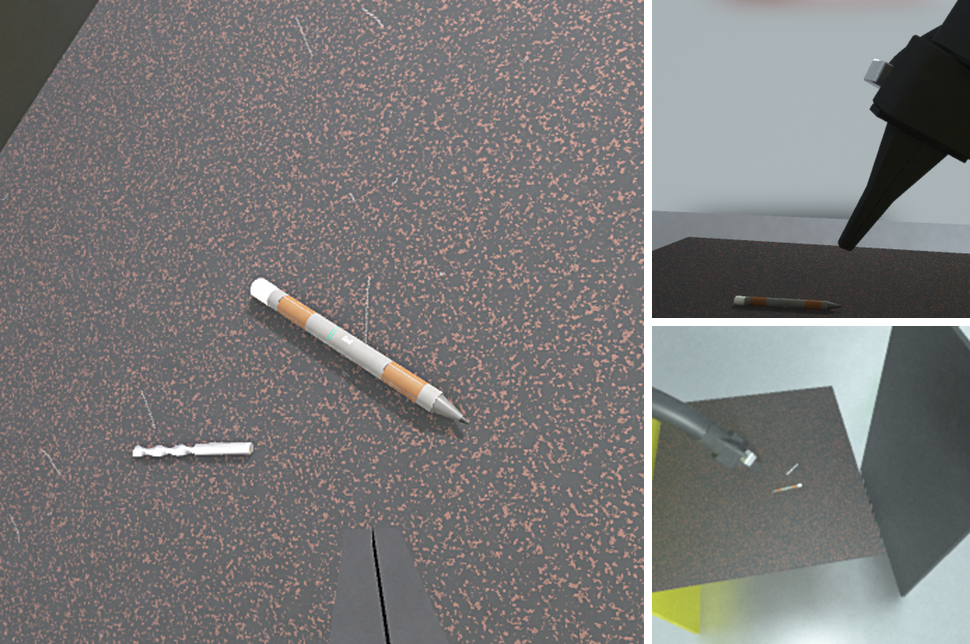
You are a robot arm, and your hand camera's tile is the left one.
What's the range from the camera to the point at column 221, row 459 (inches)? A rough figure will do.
10 inches or so.
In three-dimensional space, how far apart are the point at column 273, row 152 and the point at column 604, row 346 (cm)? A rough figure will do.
approx 17 centimetres
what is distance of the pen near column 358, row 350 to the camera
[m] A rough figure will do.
Roughly 0.22 metres from the viewpoint.
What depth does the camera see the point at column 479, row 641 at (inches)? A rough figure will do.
It's about 8 inches away.
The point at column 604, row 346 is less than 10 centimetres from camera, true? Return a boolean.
false
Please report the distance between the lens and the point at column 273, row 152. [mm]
Looks like 272 millimetres.
